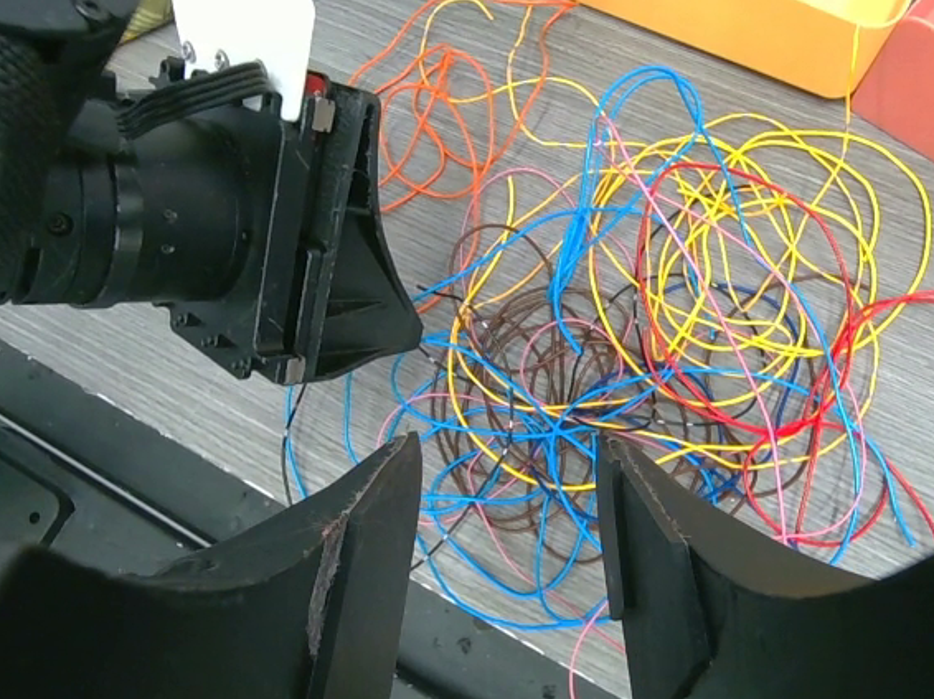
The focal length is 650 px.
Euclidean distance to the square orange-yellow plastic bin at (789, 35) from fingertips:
286 mm
